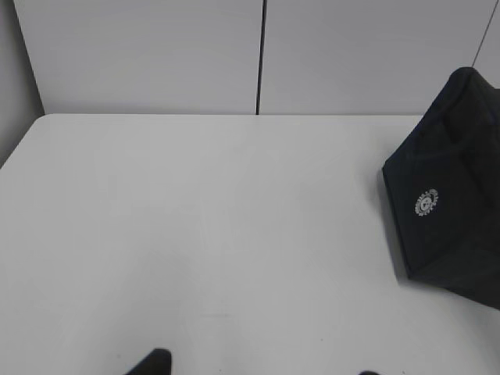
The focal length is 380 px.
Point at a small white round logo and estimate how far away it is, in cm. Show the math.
Location: (426, 202)
Edges: (416, 212), (437, 191)
Span in the image = √((437 − 416)² + (212 − 191)²) = 30 px
True span ≈ 3.3 cm
Depth = focal length × true span / span in the image = 380 × 3.3 / 30 = 41.8 cm
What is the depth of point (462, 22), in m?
0.621
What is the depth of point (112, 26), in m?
0.584
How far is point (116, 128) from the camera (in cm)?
61.0
